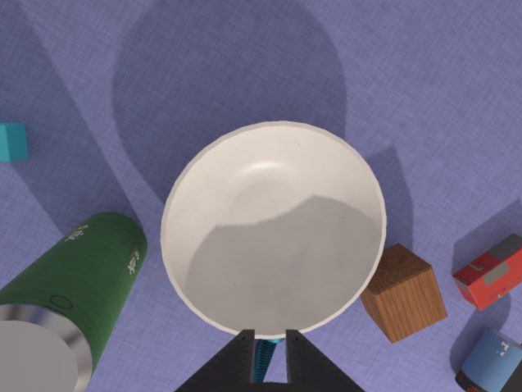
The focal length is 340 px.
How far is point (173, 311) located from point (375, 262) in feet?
0.538

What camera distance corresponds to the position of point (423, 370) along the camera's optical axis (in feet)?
1.082

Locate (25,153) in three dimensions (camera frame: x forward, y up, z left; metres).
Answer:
(0.229, 0.029, 0.160)

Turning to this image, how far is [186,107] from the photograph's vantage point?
0.242m

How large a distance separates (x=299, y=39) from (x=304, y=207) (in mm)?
125

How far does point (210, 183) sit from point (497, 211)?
255mm

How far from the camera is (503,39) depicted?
0.869 ft

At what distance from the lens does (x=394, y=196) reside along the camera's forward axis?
0.282 metres

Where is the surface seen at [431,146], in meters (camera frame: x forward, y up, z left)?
(0.277, 0.040, -0.140)

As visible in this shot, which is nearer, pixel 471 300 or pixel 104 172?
pixel 104 172

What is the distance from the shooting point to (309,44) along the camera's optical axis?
0.244 meters

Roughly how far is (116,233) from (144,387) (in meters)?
0.159

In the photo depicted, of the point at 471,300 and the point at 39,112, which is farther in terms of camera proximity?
the point at 471,300

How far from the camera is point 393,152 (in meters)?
0.273

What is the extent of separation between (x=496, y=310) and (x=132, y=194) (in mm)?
350

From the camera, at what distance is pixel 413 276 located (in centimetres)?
24.6

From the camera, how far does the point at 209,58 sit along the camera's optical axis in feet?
0.776

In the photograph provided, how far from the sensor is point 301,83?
25.0 centimetres

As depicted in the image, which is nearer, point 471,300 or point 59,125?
point 59,125

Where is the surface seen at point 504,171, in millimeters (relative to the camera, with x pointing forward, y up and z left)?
(292, 22, -211)

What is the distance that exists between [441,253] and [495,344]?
0.325 feet
